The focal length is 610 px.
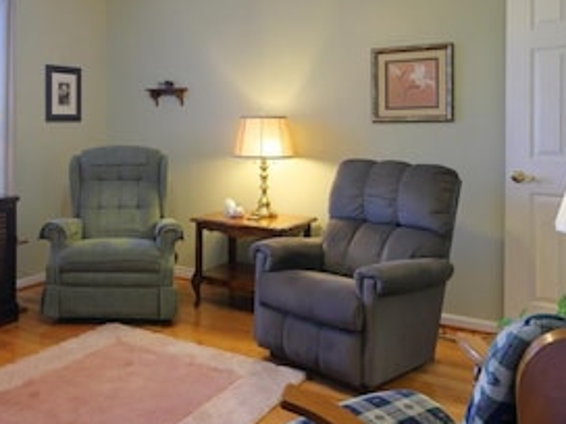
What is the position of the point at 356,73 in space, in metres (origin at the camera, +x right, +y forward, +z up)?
(0.46, 4.15, 0.93)

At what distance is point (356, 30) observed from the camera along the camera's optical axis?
4117 millimetres

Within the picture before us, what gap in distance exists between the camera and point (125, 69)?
4.89 m

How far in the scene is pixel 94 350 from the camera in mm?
3224

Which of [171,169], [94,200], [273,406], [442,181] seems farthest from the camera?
[171,169]

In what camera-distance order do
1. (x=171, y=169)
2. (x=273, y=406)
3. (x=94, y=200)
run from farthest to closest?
(x=171, y=169), (x=94, y=200), (x=273, y=406)

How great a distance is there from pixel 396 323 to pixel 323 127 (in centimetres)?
163

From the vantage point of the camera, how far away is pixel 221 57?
14.9 feet

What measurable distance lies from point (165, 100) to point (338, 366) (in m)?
2.64

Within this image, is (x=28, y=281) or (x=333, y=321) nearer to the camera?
(x=333, y=321)

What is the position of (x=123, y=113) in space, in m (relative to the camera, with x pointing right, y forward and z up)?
(-1.34, 4.96, 0.83)

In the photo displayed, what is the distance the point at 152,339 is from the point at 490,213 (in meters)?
2.09

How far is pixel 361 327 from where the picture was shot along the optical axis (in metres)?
2.94

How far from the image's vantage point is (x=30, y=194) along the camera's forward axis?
169 inches

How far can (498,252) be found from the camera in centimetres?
395

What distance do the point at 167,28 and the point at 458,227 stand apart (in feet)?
8.35

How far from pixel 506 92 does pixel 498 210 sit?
2.26 feet

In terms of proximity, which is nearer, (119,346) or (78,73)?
(119,346)

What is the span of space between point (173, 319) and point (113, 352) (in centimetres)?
64

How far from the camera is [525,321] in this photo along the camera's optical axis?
1.18 metres

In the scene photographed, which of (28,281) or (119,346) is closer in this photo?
(119,346)

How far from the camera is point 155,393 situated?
2.80 m

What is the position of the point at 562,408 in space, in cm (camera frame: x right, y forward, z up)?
(40, 107, -28)
